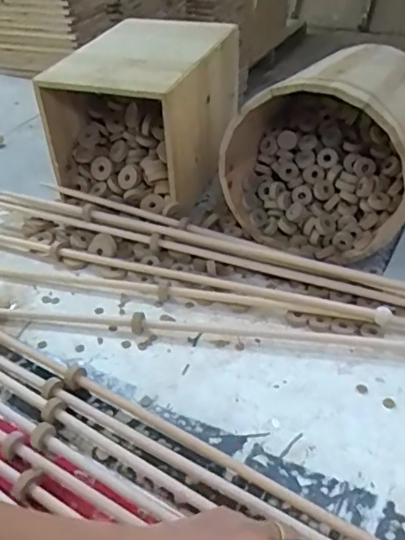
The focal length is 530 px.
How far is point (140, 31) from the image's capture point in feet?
2.650

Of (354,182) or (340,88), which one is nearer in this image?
(340,88)

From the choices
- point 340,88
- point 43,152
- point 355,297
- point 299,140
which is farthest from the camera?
point 43,152

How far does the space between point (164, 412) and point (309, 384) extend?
14.9cm

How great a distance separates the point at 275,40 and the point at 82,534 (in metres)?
2.651

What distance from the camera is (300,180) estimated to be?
69.1 centimetres

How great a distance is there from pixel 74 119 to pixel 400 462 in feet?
2.034

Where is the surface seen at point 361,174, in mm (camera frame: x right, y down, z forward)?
(194, -117, 662)

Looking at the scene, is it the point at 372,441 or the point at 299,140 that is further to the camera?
the point at 299,140

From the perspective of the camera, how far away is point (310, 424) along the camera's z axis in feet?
1.669

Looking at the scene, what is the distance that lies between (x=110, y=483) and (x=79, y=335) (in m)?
0.193

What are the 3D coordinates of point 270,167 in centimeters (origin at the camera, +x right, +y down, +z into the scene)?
(9.0, -13.6, 71.3)

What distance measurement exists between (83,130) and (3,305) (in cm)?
29.8

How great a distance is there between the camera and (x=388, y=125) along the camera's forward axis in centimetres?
54.3

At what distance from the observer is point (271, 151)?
0.709 meters

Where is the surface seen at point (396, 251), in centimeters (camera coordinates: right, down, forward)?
(24.7, -2.3, 69.0)

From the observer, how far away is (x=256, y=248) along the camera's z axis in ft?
2.228

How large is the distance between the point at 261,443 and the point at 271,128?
1.357ft

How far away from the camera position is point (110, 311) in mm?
640

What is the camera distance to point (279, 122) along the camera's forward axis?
712mm

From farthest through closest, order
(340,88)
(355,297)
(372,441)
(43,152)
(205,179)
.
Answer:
(43,152), (205,179), (355,297), (340,88), (372,441)

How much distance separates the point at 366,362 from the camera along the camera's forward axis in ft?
1.847

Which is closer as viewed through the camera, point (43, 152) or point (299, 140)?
point (299, 140)
